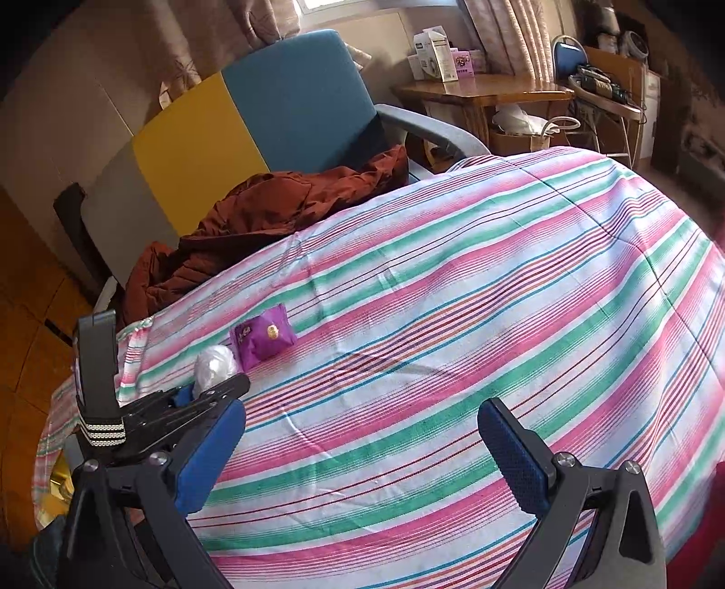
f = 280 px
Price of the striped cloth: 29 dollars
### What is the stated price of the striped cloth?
The stated price of the striped cloth is 29 dollars.

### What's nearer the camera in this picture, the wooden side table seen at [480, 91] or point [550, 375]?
point [550, 375]

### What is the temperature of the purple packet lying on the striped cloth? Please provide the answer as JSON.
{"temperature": null, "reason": "The temperature of the packet cannot be determined from the photo."}

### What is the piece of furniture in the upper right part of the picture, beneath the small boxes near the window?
It is a wooden table.

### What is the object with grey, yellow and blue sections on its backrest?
It is a seat with a multicoloured backrest and an armrest.

